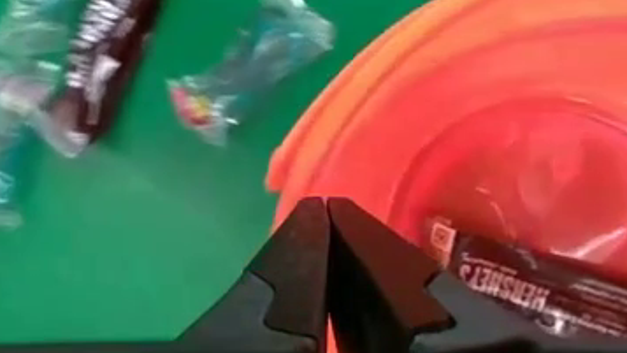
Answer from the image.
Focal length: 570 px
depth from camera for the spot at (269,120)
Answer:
around 22.8 centimetres
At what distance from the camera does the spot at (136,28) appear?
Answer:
around 22.8 centimetres
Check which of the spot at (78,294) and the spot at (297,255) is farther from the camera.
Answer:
the spot at (78,294)
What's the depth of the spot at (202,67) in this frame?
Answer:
around 23.2 centimetres
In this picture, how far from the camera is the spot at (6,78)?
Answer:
around 24.5 centimetres
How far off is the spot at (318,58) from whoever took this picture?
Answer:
around 22.4 centimetres
